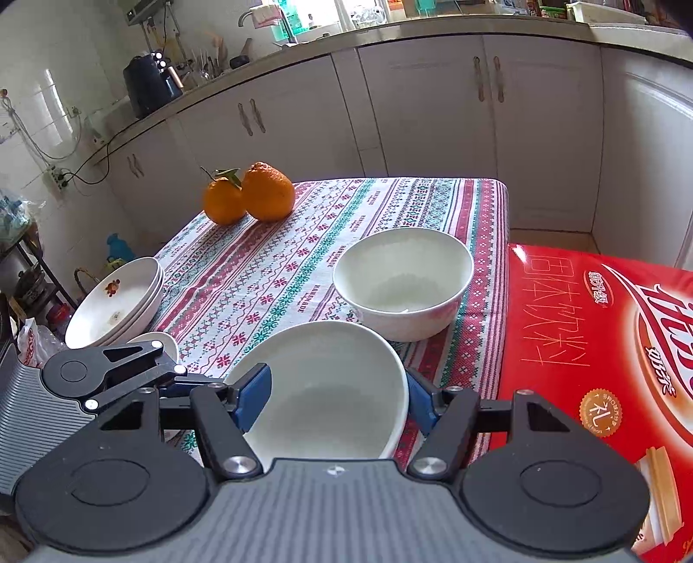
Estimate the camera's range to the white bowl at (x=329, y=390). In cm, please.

Approximately 16.8 centimeters

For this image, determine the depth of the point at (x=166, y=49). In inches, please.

Approximately 50.6 inches

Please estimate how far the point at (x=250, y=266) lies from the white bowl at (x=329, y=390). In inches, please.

Approximately 11.0 inches

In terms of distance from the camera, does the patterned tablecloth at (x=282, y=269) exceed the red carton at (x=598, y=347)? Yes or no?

Yes

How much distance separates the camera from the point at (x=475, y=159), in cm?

Approximately 90.7 centimeters

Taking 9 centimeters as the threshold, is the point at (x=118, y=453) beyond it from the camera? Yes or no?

No

